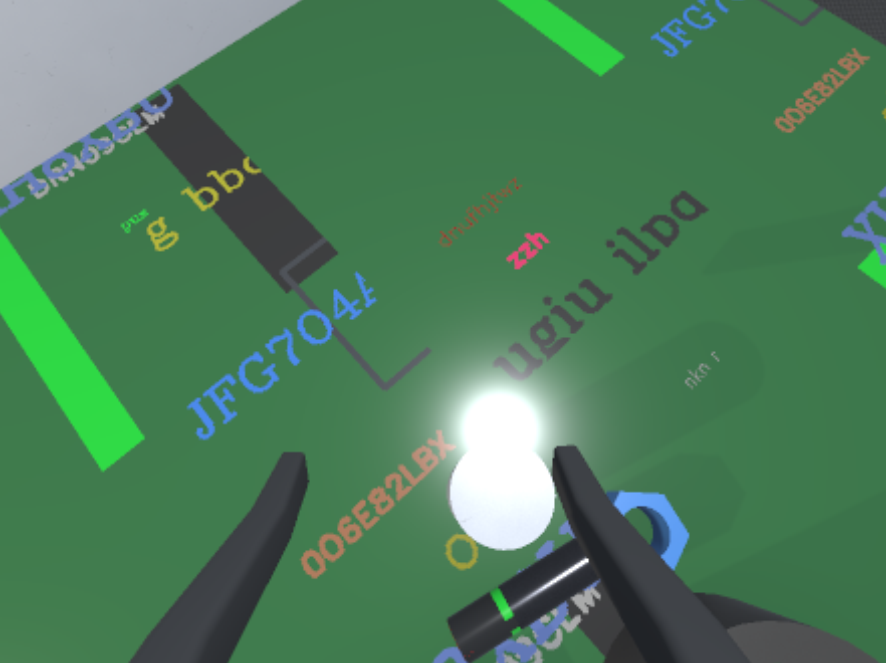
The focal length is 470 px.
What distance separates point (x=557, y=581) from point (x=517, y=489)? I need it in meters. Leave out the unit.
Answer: 0.055
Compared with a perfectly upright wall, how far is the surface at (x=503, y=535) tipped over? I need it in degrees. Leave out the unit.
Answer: 90
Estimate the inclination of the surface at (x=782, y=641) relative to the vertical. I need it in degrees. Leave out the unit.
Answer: 90
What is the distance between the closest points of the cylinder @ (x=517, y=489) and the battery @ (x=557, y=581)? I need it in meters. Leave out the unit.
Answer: 0.015
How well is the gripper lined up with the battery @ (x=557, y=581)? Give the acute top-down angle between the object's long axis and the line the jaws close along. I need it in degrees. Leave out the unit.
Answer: 28
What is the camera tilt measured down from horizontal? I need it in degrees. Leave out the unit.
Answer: 71
